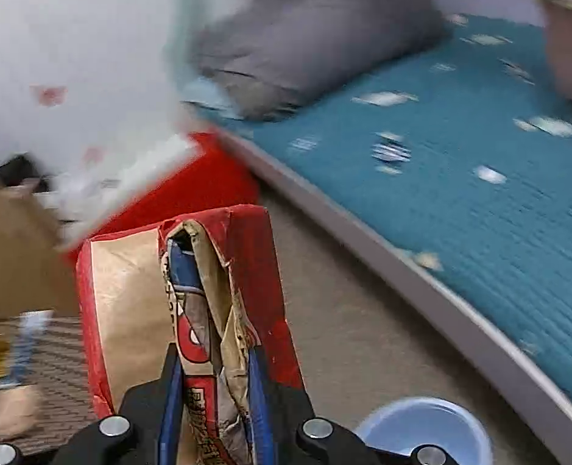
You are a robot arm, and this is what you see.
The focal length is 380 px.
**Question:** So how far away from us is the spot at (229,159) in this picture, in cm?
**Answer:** 147.3 cm

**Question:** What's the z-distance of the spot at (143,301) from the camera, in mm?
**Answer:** 115 mm

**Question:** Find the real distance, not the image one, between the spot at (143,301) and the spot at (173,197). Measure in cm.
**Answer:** 137.3 cm

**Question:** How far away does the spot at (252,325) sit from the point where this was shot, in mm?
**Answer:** 118 mm

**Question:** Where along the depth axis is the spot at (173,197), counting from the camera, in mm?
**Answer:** 1420 mm

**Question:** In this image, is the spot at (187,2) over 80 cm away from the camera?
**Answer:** Yep

